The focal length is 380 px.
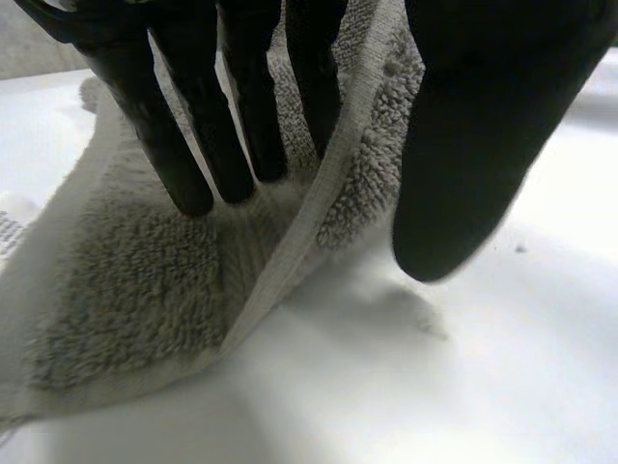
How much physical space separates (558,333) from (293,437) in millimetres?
135

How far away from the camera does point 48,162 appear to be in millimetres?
344

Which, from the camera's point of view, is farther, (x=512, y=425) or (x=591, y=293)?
(x=591, y=293)

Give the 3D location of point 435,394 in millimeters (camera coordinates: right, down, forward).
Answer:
(54, 68, 162)

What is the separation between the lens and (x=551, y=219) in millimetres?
237

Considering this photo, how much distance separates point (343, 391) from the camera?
0.16m

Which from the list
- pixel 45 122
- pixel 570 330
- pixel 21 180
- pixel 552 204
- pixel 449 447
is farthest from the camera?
pixel 45 122

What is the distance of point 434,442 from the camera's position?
14.8 cm

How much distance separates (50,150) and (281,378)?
13.36 inches

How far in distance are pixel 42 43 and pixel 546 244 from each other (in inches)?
26.88

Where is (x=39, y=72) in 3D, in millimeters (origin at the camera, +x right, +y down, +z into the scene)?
(-400, -240, 555)

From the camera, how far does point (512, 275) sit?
0.21 m

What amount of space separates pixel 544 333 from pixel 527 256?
51 mm

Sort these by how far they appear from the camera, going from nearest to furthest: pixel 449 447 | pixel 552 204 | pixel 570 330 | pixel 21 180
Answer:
pixel 449 447, pixel 570 330, pixel 552 204, pixel 21 180

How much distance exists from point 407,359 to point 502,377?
4.1 cm

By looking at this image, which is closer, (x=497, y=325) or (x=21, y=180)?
(x=497, y=325)

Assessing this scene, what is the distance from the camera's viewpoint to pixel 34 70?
1.807 feet

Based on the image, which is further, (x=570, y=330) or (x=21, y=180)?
(x=21, y=180)

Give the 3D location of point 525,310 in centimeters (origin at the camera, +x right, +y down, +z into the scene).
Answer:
(10.9, 3.8, 19.1)

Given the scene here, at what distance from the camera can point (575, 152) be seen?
0.29 meters

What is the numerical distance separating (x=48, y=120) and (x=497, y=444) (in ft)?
1.64

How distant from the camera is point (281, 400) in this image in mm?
162

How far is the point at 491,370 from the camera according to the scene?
0.17 meters
